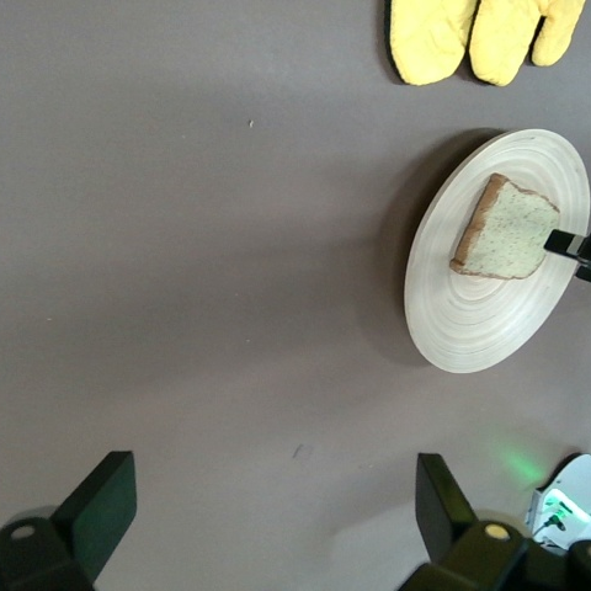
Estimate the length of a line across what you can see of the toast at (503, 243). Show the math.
Real span ≈ 10.9 cm
Edges: (488, 276), (530, 190)
Span in pixels = sqrt((530 - 488)^2 + (276 - 190)^2) = 96 px
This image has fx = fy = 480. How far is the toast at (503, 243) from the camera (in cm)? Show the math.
Depth = focal length * real span / span in pixels = 480 * 10.9 / 96 = 54.5 cm
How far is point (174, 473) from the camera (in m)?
0.50
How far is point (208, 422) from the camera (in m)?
0.50
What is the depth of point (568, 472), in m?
0.96
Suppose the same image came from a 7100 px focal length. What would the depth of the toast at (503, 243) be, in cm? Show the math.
Depth = focal length * real span / span in pixels = 7100 * 10.9 / 96 = 806.1 cm
